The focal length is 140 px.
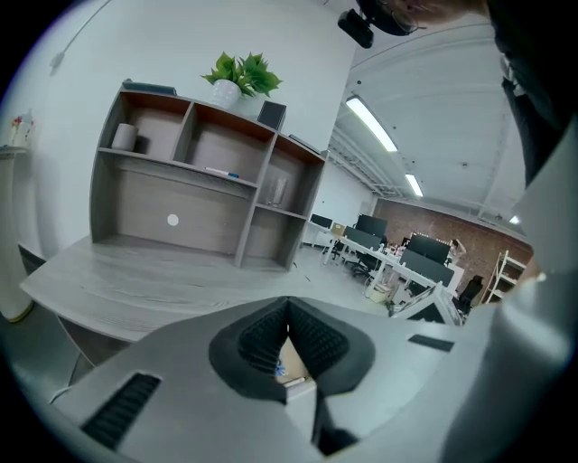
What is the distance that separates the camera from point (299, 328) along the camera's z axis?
3.48 inches

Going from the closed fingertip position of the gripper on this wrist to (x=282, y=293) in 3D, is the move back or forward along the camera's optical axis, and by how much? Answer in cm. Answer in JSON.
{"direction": "forward", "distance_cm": 35.8}

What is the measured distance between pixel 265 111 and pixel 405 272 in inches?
97.56

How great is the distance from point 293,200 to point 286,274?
0.38m

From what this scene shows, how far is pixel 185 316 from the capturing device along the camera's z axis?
0.24 meters

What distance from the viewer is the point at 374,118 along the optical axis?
4.210ft

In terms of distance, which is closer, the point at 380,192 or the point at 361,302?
the point at 361,302

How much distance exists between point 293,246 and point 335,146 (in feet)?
11.65

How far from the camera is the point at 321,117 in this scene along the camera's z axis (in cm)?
61.0

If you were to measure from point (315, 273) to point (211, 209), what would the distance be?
237.0cm

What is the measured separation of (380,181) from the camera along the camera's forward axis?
13.002 feet

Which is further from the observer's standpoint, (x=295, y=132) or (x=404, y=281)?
(x=404, y=281)

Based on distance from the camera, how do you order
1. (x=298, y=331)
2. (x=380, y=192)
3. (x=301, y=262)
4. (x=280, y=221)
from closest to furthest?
(x=298, y=331) → (x=280, y=221) → (x=301, y=262) → (x=380, y=192)

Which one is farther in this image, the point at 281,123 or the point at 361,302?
the point at 361,302

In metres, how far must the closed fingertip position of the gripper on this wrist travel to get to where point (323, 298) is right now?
0.47

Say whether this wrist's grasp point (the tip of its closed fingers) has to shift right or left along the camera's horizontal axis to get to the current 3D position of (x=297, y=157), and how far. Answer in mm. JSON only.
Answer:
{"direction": "right", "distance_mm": 41}

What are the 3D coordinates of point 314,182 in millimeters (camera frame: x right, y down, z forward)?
(126, -225, 605)

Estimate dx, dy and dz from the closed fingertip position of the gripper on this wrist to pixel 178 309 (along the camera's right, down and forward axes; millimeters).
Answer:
(-269, 136, 137)

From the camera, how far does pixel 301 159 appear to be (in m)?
0.63

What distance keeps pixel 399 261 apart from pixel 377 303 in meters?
0.84

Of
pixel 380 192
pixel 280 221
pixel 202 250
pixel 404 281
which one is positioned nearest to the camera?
pixel 202 250

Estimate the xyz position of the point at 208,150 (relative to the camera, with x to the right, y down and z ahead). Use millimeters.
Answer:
(-320, -323, 458)

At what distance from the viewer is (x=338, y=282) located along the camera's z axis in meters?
2.41

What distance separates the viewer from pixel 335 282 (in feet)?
7.80

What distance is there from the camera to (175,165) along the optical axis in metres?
0.37

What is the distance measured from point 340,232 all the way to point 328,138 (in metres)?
2.45

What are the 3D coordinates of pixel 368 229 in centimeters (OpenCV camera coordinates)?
(158.4, -2.8, 245.7)
